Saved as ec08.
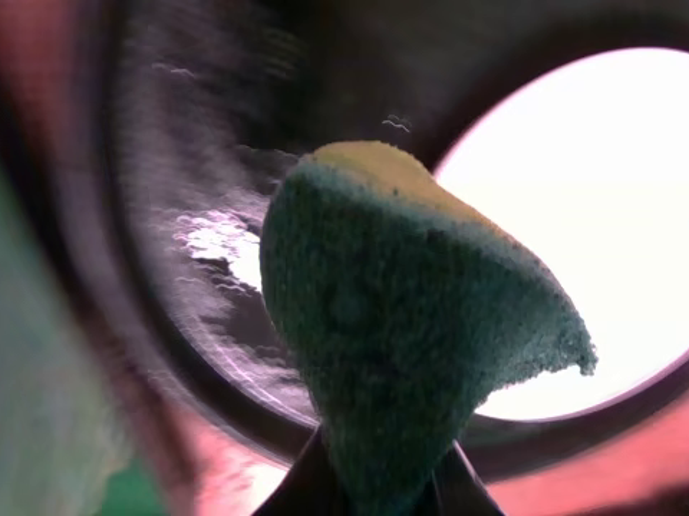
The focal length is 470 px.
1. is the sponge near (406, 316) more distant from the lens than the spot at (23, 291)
no
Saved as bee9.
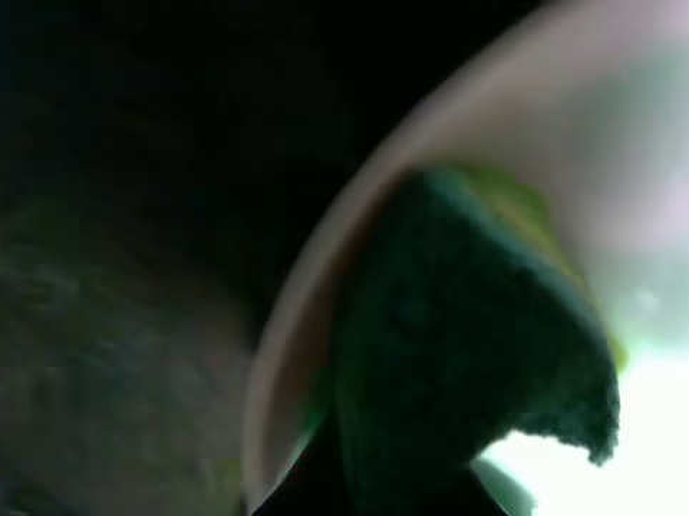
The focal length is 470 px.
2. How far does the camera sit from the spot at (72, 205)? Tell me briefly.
The camera depth at the spot at (72, 205) is 8.6 cm.
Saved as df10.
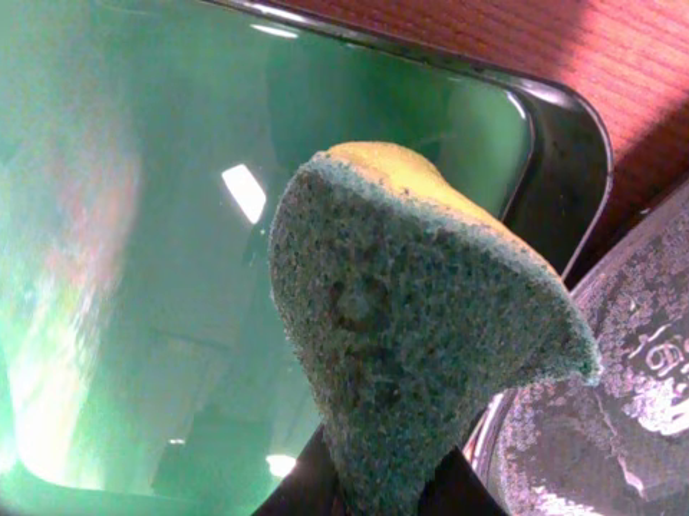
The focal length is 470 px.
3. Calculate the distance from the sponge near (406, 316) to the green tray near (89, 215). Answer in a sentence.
From the sponge near (406, 316) to the green tray near (89, 215) it is 12.6 cm.
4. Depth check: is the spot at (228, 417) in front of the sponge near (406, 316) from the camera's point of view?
no
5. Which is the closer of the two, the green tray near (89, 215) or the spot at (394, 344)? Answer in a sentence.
Checking the green tray near (89, 215) against the spot at (394, 344), the one with less depth is the spot at (394, 344).
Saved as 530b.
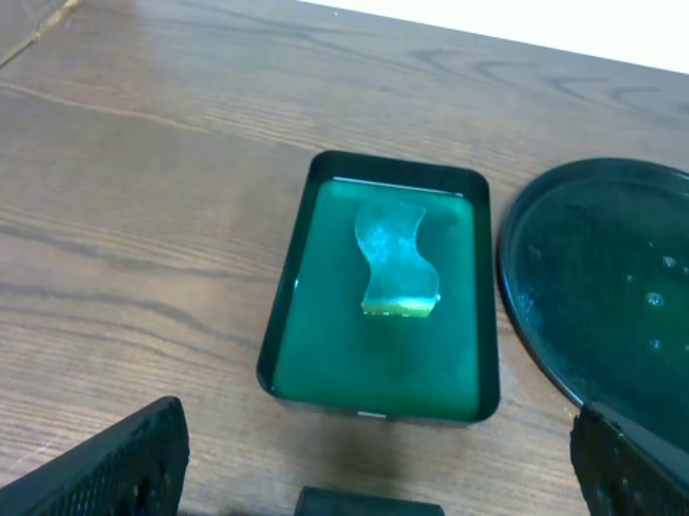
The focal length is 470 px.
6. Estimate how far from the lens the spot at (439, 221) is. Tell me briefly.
The camera depth at the spot at (439, 221) is 48.9 cm.
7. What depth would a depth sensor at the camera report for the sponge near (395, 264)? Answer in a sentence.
In camera coordinates, the sponge near (395, 264) has a depth of 42.9 cm.
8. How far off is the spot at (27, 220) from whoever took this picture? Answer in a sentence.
Relative to the camera, the spot at (27, 220) sits at a depth of 47.7 cm.
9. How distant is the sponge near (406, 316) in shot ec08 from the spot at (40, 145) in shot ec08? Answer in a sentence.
A straight line from the spot at (40, 145) in shot ec08 to the sponge near (406, 316) in shot ec08 would be 15.9 cm long.
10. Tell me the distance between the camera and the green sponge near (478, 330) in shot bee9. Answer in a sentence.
The camera depth at the green sponge near (478, 330) in shot bee9 is 7.2 cm.
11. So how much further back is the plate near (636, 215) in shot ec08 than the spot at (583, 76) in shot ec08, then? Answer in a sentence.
From the viewpoint, the plate near (636, 215) in shot ec08 is farther than the spot at (583, 76) in shot ec08 by approximately 3.8 cm.
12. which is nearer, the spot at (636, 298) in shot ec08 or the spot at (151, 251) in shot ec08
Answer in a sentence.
When the spot at (636, 298) in shot ec08 and the spot at (151, 251) in shot ec08 are compared by distance to the camera, the closer is the spot at (151, 251) in shot ec08.
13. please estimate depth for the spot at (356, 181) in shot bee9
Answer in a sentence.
The camera is separated from the spot at (356, 181) in shot bee9 by 7.9 cm.
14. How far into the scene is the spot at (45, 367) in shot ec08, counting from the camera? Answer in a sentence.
The z-distance from the camera to the spot at (45, 367) in shot ec08 is 21.0 cm.
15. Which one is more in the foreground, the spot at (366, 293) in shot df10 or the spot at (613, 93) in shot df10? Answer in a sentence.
Comparing how far the spot at (366, 293) in shot df10 and the spot at (613, 93) in shot df10 are from the camera, the nearer is the spot at (366, 293) in shot df10.
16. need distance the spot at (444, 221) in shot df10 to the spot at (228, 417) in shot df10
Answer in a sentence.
Measured in 3D, the distance from the spot at (444, 221) in shot df10 to the spot at (228, 417) in shot df10 is 16.8 cm.
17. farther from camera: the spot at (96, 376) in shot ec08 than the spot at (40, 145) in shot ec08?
yes
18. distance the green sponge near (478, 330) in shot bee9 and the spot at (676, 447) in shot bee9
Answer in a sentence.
distance from the green sponge near (478, 330) in shot bee9 to the spot at (676, 447) in shot bee9 is roughly 7.7 cm
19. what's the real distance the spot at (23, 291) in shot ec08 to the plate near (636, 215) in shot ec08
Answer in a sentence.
In the real scene, the spot at (23, 291) in shot ec08 and the plate near (636, 215) in shot ec08 are separated by 27.5 cm, point to point.
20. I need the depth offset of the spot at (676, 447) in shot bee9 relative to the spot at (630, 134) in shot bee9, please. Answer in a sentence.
Taking the spot at (630, 134) in shot bee9 as the reference, the spot at (676, 447) in shot bee9 is farther away by 3.4 cm.
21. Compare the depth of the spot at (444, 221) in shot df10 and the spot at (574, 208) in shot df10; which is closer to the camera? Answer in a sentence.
In the comparison between the spot at (444, 221) in shot df10 and the spot at (574, 208) in shot df10, the closer to the camera is the spot at (444, 221) in shot df10.
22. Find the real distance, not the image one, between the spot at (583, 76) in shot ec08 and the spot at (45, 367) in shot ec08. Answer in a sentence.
The estimated distance from the spot at (45, 367) in shot ec08 to the spot at (583, 76) in shot ec08 is 25.9 cm.
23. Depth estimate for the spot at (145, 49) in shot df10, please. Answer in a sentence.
As far as I can tell, the spot at (145, 49) in shot df10 is 12.7 cm from the camera.
